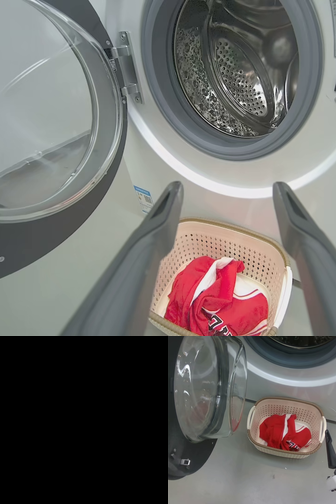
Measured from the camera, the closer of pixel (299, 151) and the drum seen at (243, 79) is pixel (299, 151).
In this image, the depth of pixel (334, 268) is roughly 55 millimetres.
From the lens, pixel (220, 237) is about 489 millimetres away.
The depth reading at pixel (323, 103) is 261 millimetres.
